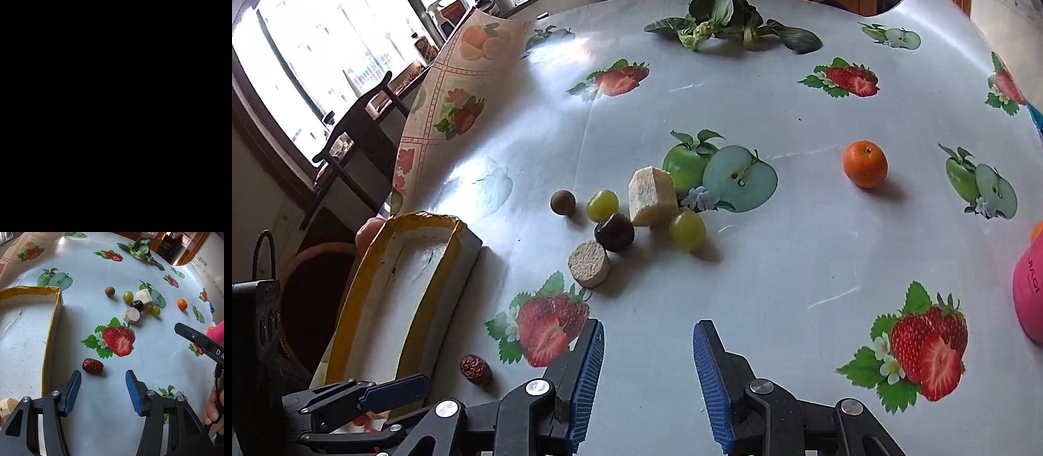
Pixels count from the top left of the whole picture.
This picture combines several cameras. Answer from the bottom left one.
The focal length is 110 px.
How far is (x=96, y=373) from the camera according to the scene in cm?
14.0

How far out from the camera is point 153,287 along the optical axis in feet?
0.851

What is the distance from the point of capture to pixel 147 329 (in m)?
0.209

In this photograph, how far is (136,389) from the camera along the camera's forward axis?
0.277 ft

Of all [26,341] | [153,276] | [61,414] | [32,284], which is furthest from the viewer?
[153,276]

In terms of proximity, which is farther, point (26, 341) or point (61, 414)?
point (26, 341)

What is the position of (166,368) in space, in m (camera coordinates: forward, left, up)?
(0.184, -0.106, -0.047)

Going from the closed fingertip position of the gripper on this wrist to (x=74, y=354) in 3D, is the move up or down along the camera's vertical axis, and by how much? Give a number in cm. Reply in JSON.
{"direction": "up", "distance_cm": 2.0}

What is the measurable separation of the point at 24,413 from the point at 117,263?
13.63 inches

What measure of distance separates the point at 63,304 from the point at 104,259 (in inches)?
7.19

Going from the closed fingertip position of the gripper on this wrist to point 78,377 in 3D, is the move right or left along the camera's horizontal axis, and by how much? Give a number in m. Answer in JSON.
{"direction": "left", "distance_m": 0.025}

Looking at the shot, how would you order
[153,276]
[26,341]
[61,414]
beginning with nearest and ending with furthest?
[61,414], [26,341], [153,276]

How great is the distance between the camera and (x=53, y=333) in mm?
125

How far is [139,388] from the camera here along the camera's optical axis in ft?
0.281

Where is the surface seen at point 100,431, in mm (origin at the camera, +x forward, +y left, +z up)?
(117, 13, -129)

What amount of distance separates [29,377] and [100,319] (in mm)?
154

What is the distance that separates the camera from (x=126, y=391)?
0.497ft

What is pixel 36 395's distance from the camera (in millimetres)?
110

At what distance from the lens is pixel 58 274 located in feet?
0.612

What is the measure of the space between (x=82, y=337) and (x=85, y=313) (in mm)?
48

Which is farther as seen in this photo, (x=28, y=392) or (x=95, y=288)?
(x=95, y=288)

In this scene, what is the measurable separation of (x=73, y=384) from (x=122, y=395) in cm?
8.8

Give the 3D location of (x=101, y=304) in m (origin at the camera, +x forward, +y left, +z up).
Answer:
(0.198, 0.020, 0.077)

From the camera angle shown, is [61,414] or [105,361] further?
[105,361]

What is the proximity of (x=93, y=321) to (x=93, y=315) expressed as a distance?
1.3 centimetres

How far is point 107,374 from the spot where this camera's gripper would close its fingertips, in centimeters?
2.7

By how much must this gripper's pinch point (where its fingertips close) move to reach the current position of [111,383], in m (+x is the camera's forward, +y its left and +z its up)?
(0.021, -0.010, -0.023)
